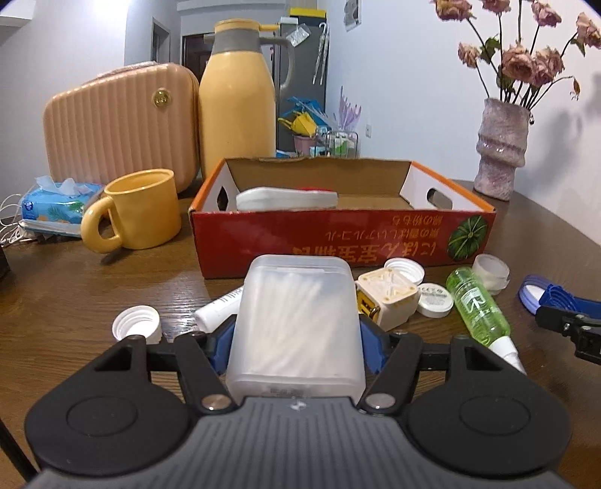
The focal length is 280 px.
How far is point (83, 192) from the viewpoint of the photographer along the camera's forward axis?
0.327 m

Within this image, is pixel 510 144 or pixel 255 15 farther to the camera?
pixel 255 15

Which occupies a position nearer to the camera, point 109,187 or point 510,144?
point 109,187

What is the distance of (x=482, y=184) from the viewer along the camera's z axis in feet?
1.889

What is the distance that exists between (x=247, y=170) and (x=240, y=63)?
0.612ft

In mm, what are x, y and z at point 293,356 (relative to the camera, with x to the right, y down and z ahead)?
(-2, 43, 109)

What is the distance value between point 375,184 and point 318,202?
8.32 inches

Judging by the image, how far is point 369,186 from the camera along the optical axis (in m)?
0.476

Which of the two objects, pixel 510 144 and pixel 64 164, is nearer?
pixel 64 164

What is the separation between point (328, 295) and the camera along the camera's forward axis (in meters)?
0.137

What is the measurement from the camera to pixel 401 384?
0.067 metres

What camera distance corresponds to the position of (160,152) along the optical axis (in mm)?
407

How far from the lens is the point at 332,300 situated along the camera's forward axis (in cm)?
13.5

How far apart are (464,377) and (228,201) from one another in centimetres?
35.7

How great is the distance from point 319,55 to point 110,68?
6.976ft

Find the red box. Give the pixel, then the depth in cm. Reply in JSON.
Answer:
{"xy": [338, 229], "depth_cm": 25.1}

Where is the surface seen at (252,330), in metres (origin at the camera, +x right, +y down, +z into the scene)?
(-0.020, 0.034, 0.117)

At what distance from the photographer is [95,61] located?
1638mm
